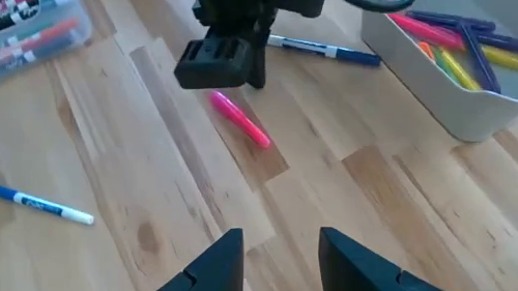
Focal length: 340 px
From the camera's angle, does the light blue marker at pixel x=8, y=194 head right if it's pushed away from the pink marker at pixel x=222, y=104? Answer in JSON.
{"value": "no"}
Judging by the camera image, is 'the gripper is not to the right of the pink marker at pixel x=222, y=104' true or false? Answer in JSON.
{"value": "false"}
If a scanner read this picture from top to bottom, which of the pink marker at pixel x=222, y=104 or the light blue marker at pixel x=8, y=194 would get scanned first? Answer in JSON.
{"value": "the pink marker"}
